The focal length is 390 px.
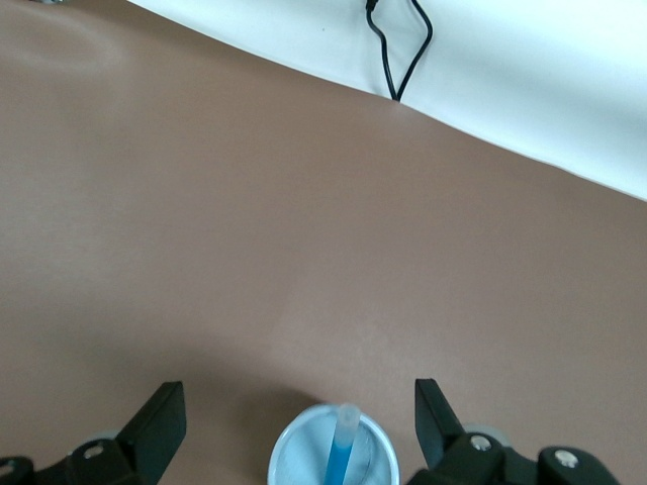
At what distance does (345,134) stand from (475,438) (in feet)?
1.291

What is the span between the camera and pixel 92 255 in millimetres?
399

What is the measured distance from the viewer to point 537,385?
0.381 meters

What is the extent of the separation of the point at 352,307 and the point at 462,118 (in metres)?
0.273

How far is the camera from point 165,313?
1.264 feet

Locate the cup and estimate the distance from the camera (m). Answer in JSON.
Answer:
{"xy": [293, 452], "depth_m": 0.334}

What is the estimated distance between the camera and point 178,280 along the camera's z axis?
39.6 centimetres

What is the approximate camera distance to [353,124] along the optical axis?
1.506ft

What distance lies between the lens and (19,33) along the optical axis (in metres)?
0.477

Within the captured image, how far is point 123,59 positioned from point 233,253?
0.943ft

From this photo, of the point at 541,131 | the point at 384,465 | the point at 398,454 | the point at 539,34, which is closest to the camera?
the point at 384,465

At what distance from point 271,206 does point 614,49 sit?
1.636 feet

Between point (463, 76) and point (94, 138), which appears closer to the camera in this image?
point (94, 138)

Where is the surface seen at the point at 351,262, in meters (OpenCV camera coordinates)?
(0.027, 0.019, 0.410)

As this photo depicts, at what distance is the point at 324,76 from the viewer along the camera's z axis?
0.485m

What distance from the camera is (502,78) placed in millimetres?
497

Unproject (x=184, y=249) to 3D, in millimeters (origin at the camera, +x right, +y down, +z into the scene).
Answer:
(-147, 5, 406)

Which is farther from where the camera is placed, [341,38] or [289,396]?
[341,38]
